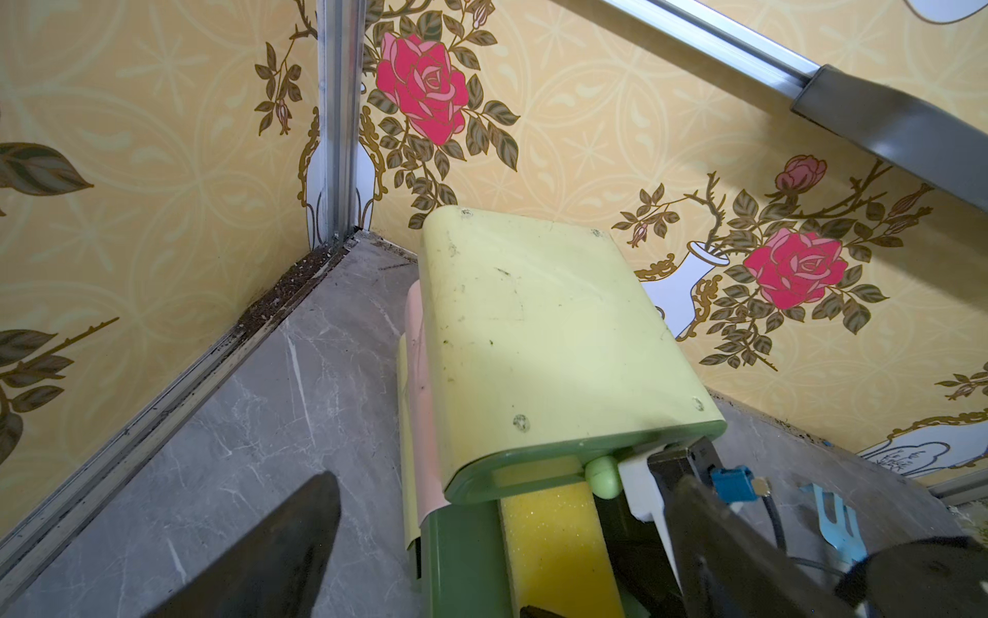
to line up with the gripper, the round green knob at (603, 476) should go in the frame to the left.
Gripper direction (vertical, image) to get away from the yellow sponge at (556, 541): up.
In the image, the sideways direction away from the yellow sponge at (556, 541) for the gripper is left.
